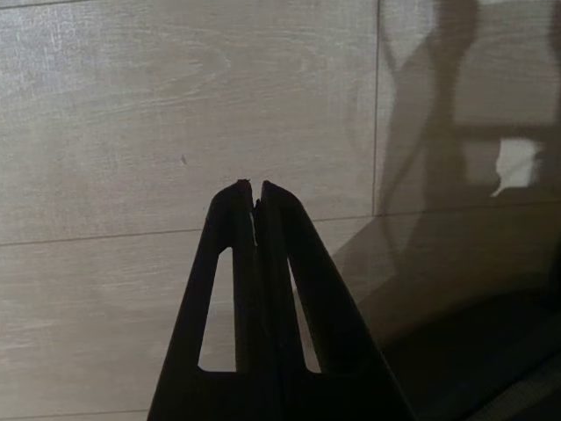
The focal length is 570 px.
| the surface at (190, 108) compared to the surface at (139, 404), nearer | The surface at (190, 108) |
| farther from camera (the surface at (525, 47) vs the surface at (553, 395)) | The surface at (525, 47) |
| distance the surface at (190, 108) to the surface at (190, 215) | 9.2cm |
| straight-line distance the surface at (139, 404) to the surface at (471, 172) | 38.0cm |
